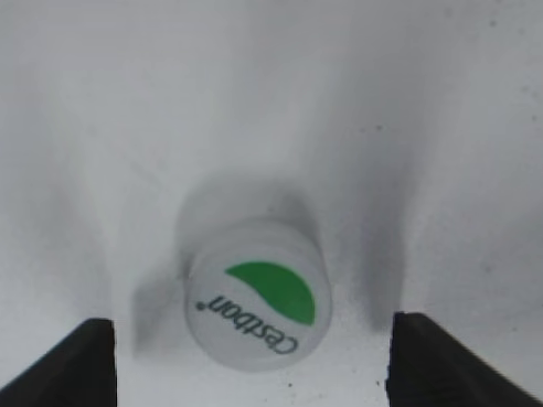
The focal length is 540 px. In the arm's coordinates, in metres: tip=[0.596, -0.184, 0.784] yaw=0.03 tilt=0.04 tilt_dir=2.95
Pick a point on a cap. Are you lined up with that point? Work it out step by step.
Cap: pixel (256, 291)
Spot straight below the gripper: (255, 358)
Error right in the image ≈ 0.000 m
Error up in the image ≈ 0.021 m
Image right, in the arm's axes = (cos(yaw), sin(yaw)) = (cos(0.03), sin(0.03)) = (1.000, 0.030)
Image up, in the arm's axes = (-sin(yaw), cos(yaw)) = (-0.030, 1.000)
Move = error right × image right + error up × image up = 0.000 × (1.000, 0.030) + 0.021 × (-0.030, 1.000) = (-0.001, 0.021) m
Goal = tip + move = (0.596, -0.184) + (-0.001, 0.021) = (0.595, -0.163) m
Distance to move = √((-0.001)² + 0.021²) = 0.021 m
Lined up (within 0.02 m)? 0.021 ≥ 0.02, so no
